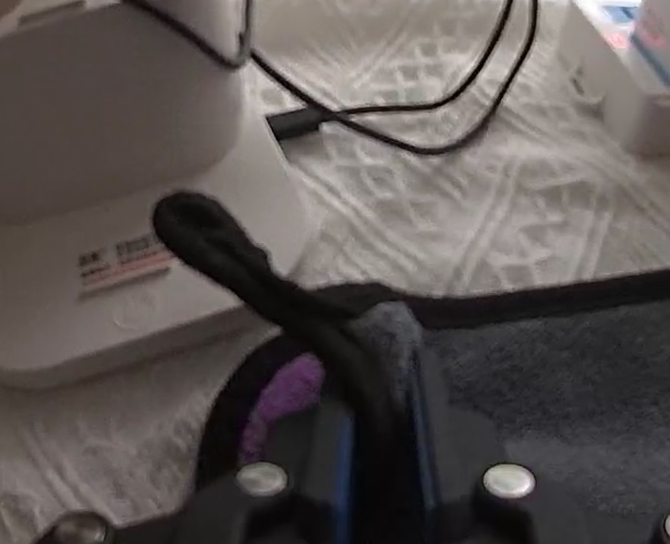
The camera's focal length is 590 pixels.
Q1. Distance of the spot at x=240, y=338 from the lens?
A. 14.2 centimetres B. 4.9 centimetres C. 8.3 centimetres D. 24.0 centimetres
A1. A. 14.2 centimetres

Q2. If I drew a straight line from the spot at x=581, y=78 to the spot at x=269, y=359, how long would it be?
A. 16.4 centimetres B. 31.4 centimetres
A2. A. 16.4 centimetres

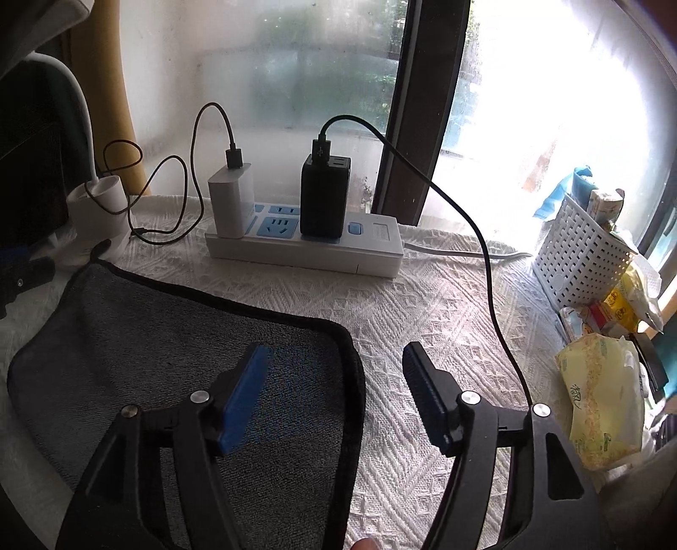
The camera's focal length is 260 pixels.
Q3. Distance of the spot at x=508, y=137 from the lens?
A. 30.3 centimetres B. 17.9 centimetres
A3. A. 30.3 centimetres

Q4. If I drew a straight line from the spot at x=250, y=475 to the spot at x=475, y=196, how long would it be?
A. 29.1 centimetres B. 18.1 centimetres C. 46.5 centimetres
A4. C. 46.5 centimetres

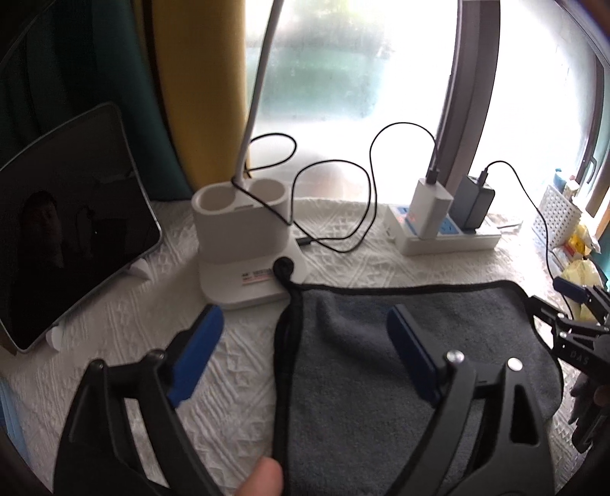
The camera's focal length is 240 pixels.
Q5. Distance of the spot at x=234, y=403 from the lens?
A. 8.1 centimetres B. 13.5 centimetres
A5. B. 13.5 centimetres

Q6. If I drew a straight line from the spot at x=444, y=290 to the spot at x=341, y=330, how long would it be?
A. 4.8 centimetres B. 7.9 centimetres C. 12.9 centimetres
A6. C. 12.9 centimetres

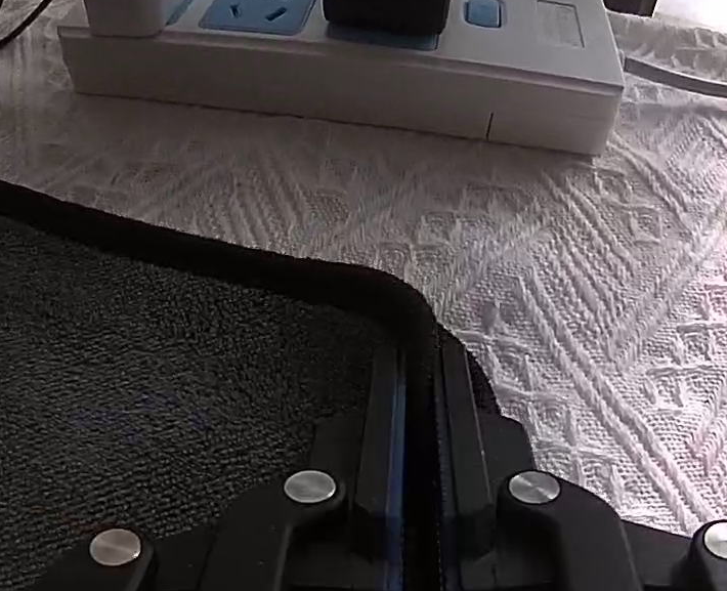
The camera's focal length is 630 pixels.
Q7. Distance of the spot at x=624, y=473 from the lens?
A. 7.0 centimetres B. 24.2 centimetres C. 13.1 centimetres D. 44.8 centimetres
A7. C. 13.1 centimetres

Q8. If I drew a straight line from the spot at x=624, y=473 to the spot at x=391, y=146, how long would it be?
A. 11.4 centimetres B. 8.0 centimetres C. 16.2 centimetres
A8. A. 11.4 centimetres

